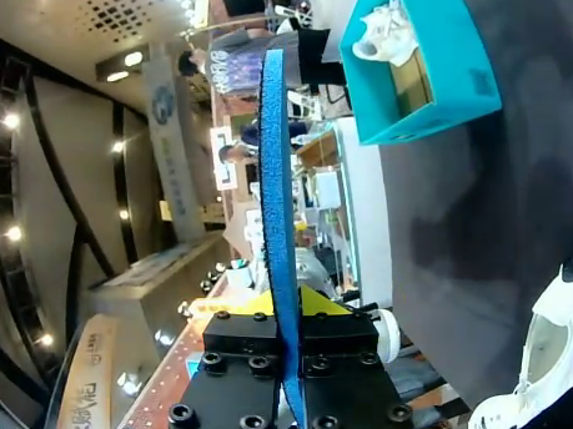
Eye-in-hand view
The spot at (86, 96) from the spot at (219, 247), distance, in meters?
5.425 m or so.
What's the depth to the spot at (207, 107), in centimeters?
Its depth is about 669.1 cm.
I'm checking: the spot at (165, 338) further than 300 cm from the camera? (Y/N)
Y
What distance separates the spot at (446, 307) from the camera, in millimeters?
Maybe 537 mm.
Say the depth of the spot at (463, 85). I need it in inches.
Approximately 10.5 in.
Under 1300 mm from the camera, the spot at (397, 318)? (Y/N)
Y
